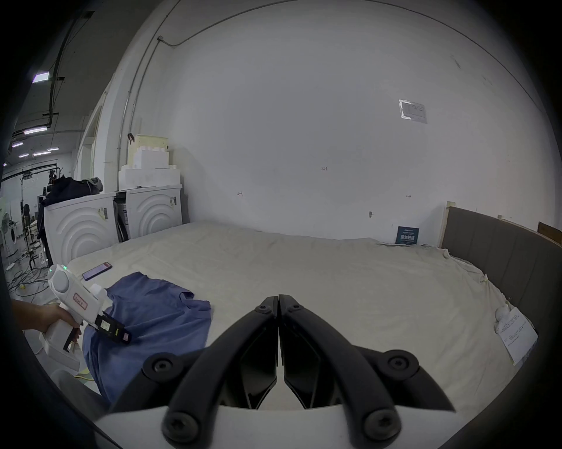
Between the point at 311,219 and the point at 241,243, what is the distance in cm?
52.4

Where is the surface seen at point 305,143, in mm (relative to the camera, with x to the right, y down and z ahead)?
(169, -569, 1063)

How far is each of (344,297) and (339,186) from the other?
792 mm

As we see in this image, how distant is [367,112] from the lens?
0.878 metres

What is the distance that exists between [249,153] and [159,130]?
4.670 ft

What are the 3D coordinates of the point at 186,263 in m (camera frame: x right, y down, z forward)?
(-0.408, 0.166, 0.633)

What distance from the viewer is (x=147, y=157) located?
0.986m

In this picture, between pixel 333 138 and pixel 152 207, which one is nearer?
pixel 333 138

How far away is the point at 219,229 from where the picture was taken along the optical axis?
1.177m

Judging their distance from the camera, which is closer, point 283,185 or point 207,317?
point 207,317

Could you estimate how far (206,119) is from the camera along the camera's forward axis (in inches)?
49.24

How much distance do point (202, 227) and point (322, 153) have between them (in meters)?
1.039

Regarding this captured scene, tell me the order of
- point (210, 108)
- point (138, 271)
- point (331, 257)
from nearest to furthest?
point (138, 271) → point (331, 257) → point (210, 108)

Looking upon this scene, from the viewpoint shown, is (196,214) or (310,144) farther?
(196,214)

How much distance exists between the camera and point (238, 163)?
124.7 centimetres

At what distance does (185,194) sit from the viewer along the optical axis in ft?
4.895

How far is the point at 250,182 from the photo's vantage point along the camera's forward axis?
1.249 metres

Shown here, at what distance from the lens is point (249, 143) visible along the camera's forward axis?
3.883 ft

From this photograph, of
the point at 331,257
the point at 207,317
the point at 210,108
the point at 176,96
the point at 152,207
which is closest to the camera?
the point at 207,317

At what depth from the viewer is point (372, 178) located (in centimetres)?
98.0

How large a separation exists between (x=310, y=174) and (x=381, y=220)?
0.592 metres

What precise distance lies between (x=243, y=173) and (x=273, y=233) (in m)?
0.537

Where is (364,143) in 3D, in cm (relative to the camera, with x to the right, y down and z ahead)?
(55.7, -54.8, 94.2)
